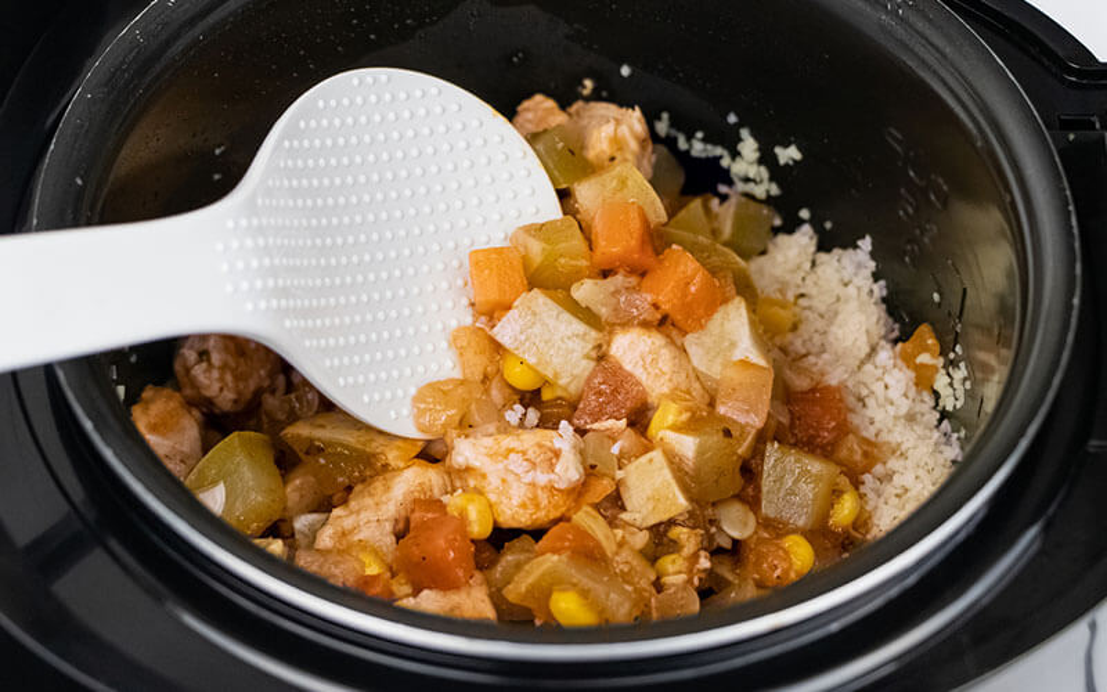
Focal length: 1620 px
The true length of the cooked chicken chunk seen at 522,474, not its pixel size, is 0.030 m.
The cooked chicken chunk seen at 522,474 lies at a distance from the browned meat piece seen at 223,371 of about 0.074 m.
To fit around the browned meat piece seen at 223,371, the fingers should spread 0.024 m.
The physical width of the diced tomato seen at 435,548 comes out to 0.019 m.
